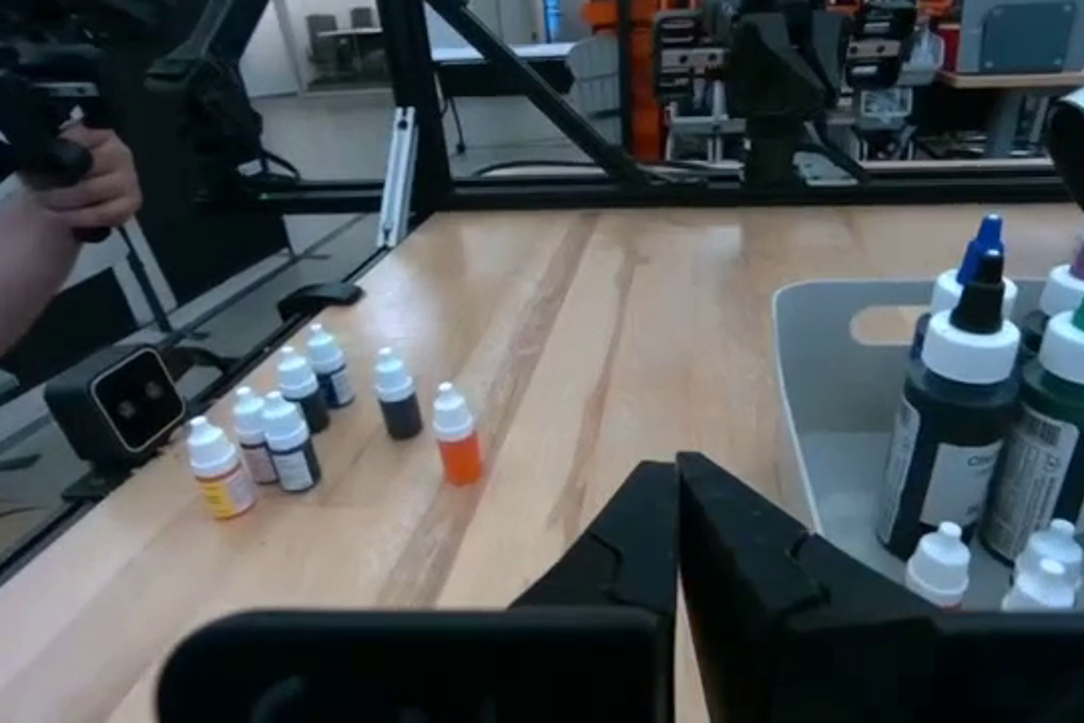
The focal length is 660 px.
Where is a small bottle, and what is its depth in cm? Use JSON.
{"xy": [217, 468], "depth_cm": 28.3}
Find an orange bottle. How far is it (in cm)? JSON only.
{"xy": [454, 420], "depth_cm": 29.4}
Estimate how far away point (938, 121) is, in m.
2.046
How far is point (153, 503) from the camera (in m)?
0.307
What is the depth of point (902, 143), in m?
2.037
